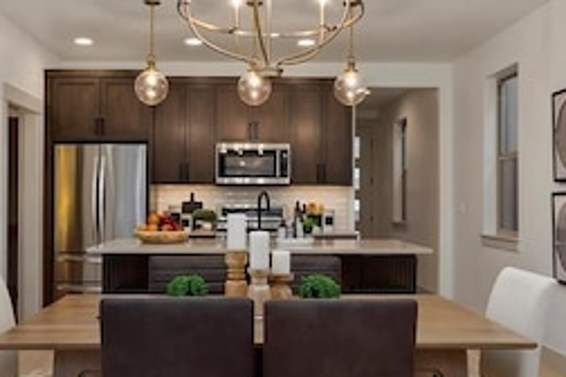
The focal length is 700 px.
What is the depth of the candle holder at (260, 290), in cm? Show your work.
Opposite edges: (260, 269), (257, 317)
Physical size ~ 21.1 cm
Size in the image = sqrt((260 - 257)**2 + (317 - 269)**2) = 48 px
Distance = focal length * physical size / size in the image = 700 * 21.1 / 48 = 307.7 cm
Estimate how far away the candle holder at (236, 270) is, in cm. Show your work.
Opposite edges: (236, 250), (236, 296)
Physical size ~ 22.0 cm
Size in the image = 296 - 250 = 46 px
Distance = focal length * physical size / size in the image = 700 * 22.0 / 46 = 334.8 cm
